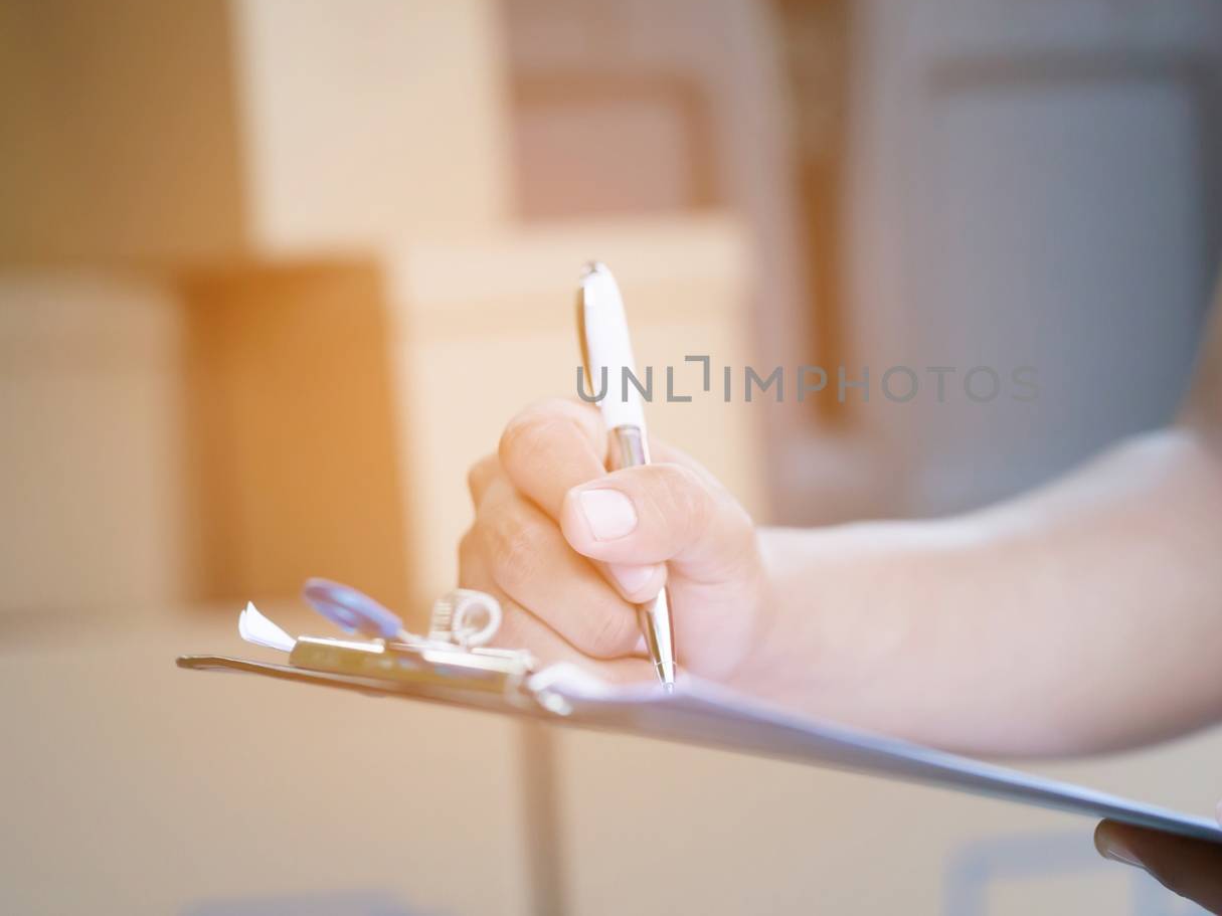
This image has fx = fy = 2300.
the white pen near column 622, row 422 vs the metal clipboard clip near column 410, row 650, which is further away the white pen
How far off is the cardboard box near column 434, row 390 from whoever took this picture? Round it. 158cm
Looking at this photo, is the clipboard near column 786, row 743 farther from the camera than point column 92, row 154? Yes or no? no
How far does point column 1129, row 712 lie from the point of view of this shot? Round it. 94cm
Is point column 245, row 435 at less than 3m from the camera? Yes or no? yes
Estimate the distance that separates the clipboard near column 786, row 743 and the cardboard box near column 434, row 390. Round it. 100cm
